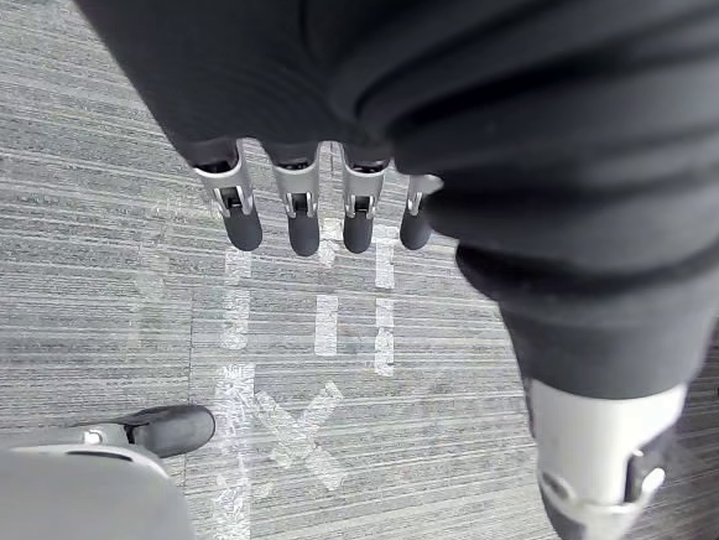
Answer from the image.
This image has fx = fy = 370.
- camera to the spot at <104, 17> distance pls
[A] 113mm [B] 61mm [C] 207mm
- B
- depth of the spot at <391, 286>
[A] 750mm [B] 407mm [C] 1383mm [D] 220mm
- A
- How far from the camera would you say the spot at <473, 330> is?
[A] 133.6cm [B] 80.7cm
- B
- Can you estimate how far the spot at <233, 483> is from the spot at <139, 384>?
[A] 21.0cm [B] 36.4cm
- A
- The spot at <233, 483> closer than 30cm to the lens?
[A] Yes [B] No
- B
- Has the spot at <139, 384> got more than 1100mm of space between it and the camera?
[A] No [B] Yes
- A
